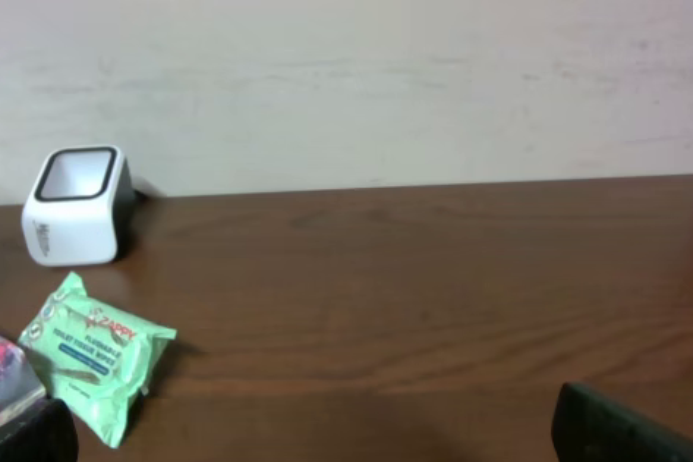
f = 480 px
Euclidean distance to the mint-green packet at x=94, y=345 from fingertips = 0.256 metres
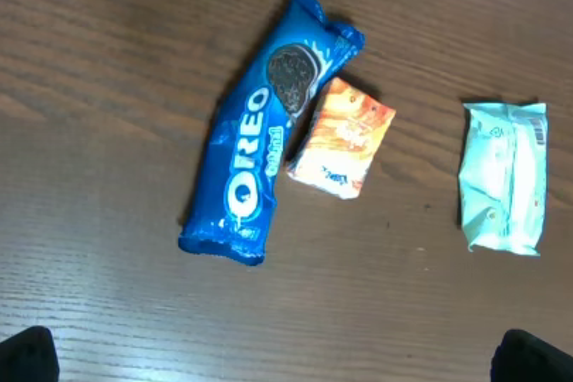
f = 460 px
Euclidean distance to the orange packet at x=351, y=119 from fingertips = 0.240 metres
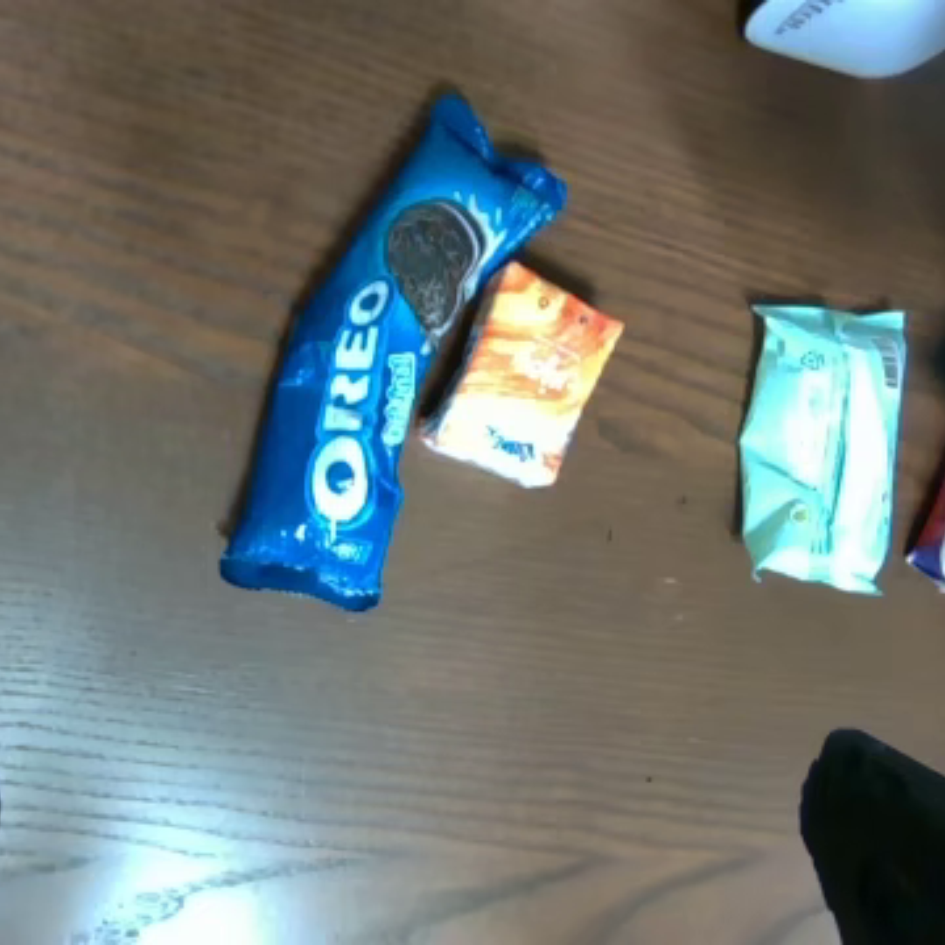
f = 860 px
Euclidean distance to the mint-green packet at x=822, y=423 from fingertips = 0.325 metres
